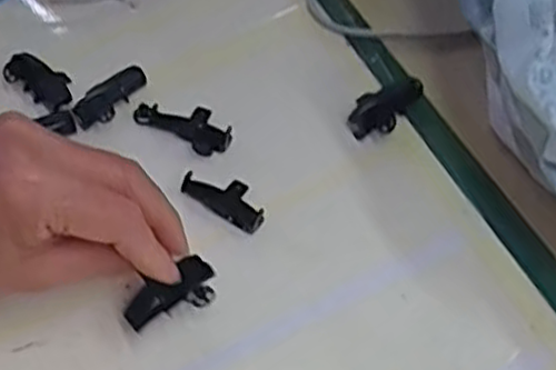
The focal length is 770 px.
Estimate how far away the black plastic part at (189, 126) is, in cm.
38.3
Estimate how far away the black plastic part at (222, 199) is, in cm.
36.2
